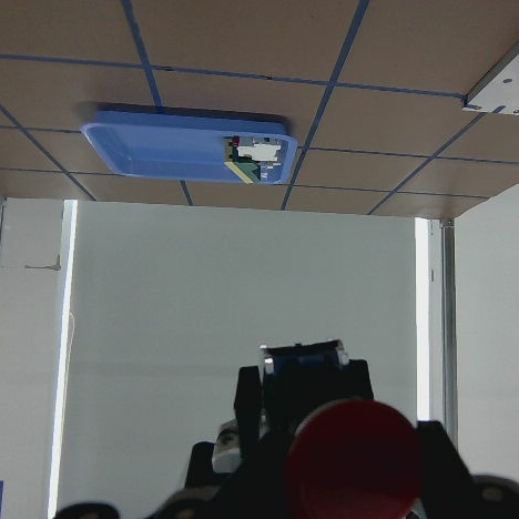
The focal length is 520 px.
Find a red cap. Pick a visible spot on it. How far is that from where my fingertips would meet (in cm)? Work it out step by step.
Where the fingertips would meet: pixel (349, 451), depth ≈ 16.0 cm
Red cap: pixel (352, 474), depth ≈ 13.4 cm
Ahead = object depth − fingertip depth = 13.4 − 16.0 = -2.6 cm
Right of the fingertips ≈ -0.1 cm
Down from the fingertips ≈ -0.4 cm
Straight-line distance = √(ahead² + right² + down²) = √((-2.6)² + (-0.1)² + (-0.4)²) = 2.6 cm
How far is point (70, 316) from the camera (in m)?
2.356
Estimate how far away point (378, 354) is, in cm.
251.3
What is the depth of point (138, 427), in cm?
234.9
